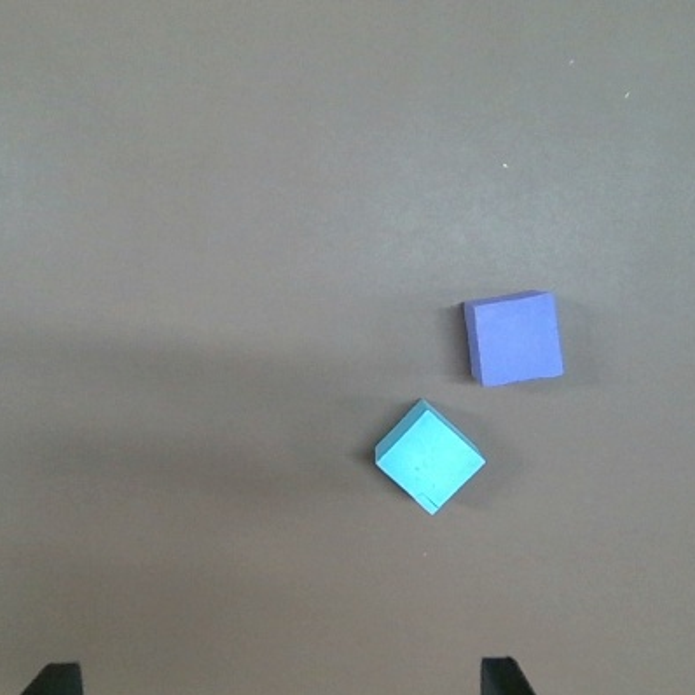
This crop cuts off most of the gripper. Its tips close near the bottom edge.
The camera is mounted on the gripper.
> Should the jaws be shifted right to match up with the purple block at pixel (x=512, y=330)? Yes or no?
yes
> Would the gripper have to move left or right to meet the light blue block at pixel (x=423, y=454)?
right
> To aim straight at the purple block at pixel (x=512, y=330), how far up or down in the gripper frame should the gripper travel? [inches]
3.4 inches up
